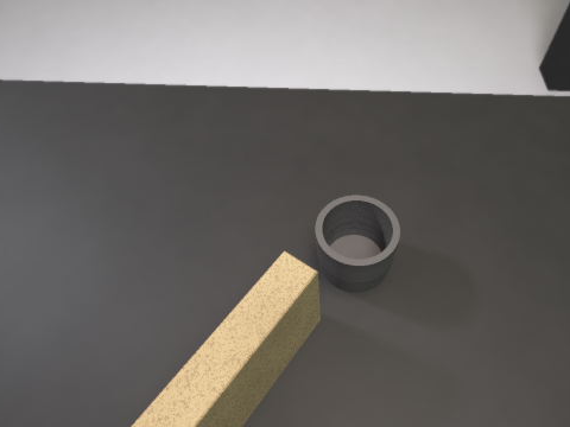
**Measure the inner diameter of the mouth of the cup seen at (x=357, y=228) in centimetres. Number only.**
4.4

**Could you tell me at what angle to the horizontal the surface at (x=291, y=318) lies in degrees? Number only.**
90

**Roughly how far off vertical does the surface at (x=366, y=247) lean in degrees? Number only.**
90

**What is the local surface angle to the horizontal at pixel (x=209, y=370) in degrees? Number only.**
0

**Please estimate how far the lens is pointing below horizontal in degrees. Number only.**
54

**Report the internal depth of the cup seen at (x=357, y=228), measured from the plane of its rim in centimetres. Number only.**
3.9

